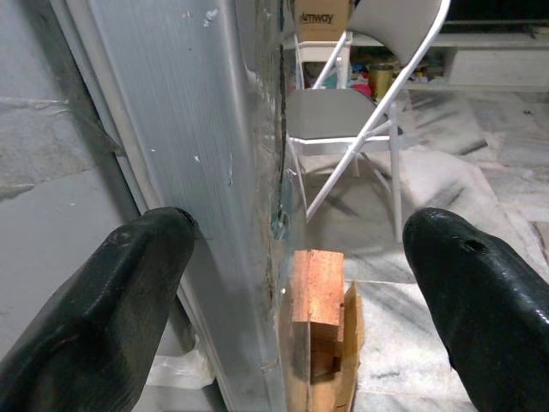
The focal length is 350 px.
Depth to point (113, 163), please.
~9.4 cm
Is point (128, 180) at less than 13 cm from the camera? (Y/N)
Y
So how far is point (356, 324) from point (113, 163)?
~85.0 cm
